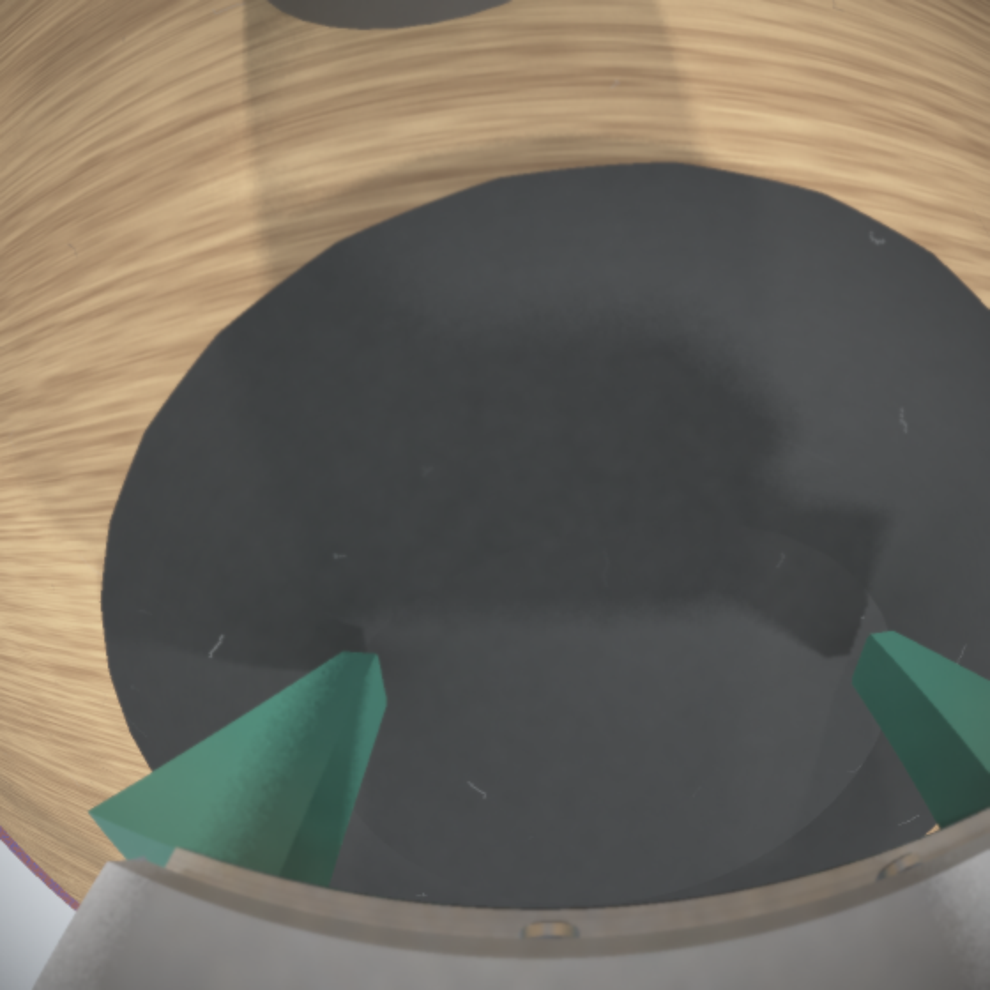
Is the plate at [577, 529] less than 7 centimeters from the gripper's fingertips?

Yes.

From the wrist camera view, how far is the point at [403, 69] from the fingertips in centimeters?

About 10.5 centimeters.

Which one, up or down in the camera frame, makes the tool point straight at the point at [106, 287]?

Up.

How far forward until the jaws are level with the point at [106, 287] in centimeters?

About 0.7 centimeters.

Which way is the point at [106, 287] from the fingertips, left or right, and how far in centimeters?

9.7 centimeters to the left.

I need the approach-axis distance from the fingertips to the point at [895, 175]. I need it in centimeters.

About 0.8 centimeters.

